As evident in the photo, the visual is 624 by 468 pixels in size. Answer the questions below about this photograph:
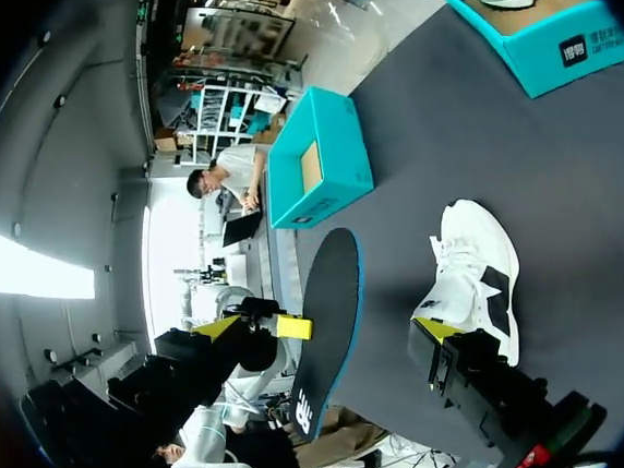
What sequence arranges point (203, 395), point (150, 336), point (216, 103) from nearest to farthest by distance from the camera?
1. point (203, 395)
2. point (216, 103)
3. point (150, 336)

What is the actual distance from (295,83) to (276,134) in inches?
34.97

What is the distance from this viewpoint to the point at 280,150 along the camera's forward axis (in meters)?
0.803

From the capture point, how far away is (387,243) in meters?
0.485

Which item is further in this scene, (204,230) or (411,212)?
(204,230)

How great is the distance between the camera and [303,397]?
0.212 meters

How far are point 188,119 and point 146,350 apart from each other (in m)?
4.464

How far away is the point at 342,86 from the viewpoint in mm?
1962

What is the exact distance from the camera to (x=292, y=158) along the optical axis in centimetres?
86.2

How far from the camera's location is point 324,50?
2.274 meters

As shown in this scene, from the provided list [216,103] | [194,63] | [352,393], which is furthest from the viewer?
[216,103]

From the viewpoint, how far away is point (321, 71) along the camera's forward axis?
2.335 m

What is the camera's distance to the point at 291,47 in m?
3.328

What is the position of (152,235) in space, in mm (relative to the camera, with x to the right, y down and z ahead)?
(-3297, 11, 3888)

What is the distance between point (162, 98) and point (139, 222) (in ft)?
8.590

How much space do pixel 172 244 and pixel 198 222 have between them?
0.726 metres

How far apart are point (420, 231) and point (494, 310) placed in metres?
0.221

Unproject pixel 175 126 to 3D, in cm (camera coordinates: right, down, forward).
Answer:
(-236.3, -182.7, 308.8)

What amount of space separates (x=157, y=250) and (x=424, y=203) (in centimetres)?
485.0

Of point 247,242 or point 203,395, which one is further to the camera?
point 247,242

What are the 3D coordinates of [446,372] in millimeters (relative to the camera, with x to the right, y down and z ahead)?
(47, 50, 61)

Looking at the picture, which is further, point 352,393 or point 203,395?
point 352,393

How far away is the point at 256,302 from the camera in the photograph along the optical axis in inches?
12.11
